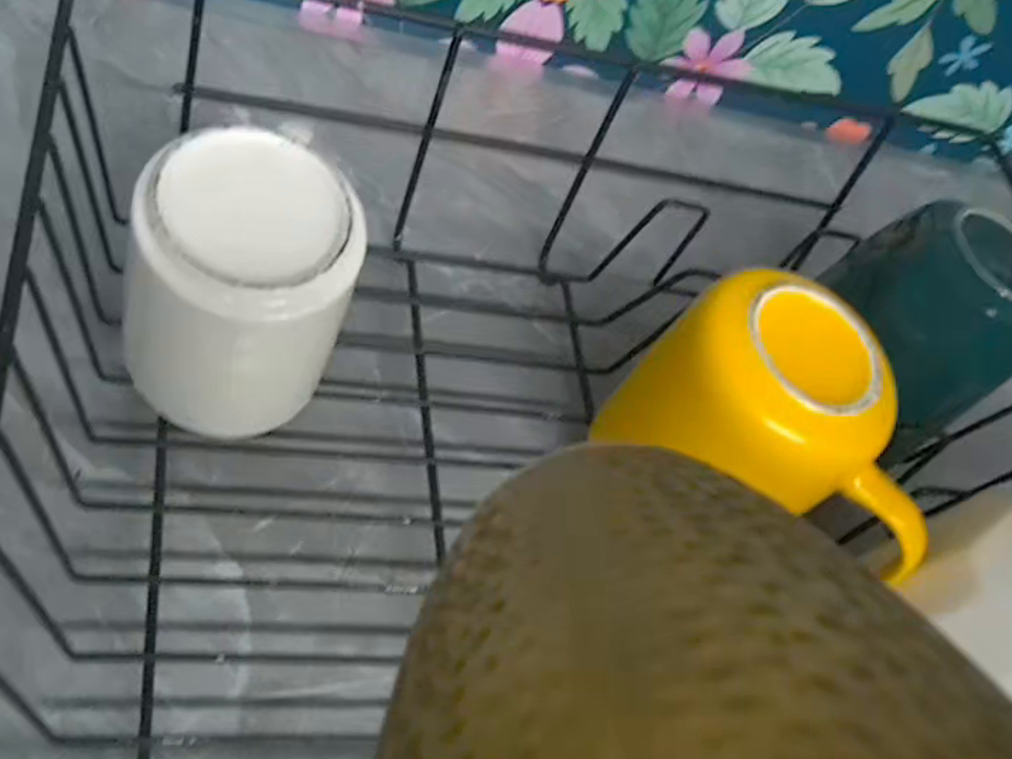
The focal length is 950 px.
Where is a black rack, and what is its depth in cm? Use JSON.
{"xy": [187, 584], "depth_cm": 35.0}
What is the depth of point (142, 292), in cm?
32.4
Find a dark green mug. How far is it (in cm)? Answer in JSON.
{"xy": [951, 288], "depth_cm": 37.1}
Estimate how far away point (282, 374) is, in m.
0.350
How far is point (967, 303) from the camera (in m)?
0.368
